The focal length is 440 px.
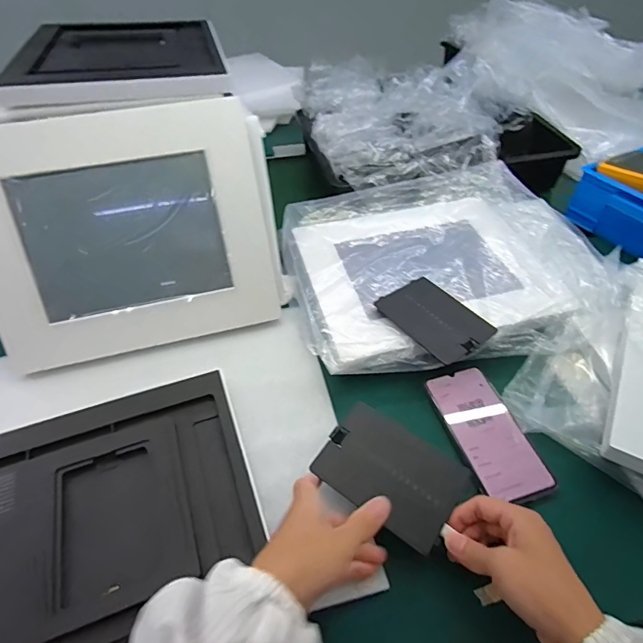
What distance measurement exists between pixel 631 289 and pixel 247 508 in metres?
0.483

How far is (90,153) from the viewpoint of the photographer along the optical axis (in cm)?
44.1

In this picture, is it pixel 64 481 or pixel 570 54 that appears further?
pixel 570 54

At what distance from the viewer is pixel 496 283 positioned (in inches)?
21.53

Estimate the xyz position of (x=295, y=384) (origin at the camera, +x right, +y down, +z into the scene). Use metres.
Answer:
(-0.029, 0.071, 0.488)

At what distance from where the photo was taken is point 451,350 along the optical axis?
46.8cm

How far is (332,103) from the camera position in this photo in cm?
77.3

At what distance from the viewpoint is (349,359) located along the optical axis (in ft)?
1.503

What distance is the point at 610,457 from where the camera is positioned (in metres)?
0.412

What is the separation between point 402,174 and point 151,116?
0.372m

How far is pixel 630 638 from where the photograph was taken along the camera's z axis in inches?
10.37

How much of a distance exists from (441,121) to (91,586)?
76.2 cm

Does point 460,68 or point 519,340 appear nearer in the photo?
point 519,340

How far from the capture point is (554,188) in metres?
0.785

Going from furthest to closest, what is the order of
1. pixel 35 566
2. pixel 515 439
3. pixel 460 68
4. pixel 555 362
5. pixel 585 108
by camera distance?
1. pixel 585 108
2. pixel 460 68
3. pixel 555 362
4. pixel 515 439
5. pixel 35 566

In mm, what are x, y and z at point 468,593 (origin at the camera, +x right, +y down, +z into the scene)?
(119, 221, 355)

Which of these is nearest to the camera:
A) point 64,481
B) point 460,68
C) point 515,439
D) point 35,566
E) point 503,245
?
point 35,566

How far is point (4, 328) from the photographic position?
1.566 feet

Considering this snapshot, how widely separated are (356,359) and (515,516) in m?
0.200

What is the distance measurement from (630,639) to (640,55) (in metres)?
0.965

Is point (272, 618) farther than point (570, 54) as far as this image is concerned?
No

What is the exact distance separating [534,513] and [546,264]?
330 mm

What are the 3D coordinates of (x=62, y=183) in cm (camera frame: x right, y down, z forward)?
(-26.5, -14.1, 44.7)
